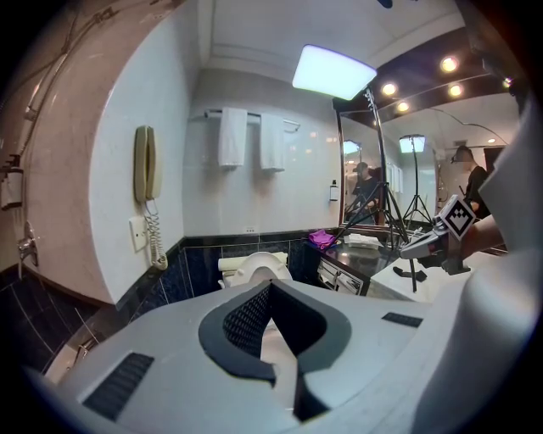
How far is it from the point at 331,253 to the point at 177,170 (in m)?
0.980

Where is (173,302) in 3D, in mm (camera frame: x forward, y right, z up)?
(419, -413, -380)

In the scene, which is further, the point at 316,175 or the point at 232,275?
the point at 316,175

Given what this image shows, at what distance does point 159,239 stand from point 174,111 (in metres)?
0.558

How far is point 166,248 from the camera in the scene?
1.472ft

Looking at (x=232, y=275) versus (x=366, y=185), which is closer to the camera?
(x=232, y=275)

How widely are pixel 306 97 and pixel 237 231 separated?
1.177 metres

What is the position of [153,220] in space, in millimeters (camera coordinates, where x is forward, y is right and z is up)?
(306, -342, -17)

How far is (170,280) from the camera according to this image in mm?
436

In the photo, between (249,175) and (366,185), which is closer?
(249,175)

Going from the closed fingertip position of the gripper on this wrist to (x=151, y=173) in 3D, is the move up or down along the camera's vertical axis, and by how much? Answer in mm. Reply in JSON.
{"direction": "up", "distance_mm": 166}

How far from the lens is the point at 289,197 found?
0.848m

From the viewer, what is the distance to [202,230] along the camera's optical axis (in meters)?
0.703

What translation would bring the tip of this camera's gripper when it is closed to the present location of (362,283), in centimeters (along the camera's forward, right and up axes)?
(35.8, 42.3, -26.0)

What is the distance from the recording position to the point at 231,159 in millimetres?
617

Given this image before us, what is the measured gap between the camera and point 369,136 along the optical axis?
951 mm

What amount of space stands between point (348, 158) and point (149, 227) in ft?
4.430

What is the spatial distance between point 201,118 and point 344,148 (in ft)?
3.617

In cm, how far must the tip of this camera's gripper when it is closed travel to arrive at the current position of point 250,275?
53.6

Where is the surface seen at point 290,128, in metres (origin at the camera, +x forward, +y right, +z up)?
(0.796, 0.156, 0.612)

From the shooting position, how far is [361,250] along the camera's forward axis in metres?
0.727

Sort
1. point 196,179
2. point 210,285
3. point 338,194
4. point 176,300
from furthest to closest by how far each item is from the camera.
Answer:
point 338,194, point 210,285, point 196,179, point 176,300

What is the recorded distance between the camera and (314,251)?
82.2 cm

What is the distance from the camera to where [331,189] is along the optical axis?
90.2cm

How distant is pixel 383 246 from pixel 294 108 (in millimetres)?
1206

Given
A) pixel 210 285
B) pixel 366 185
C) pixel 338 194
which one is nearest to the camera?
pixel 210 285

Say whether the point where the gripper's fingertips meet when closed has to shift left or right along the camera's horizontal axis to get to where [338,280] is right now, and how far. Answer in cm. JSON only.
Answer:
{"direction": "right", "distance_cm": 37.4}
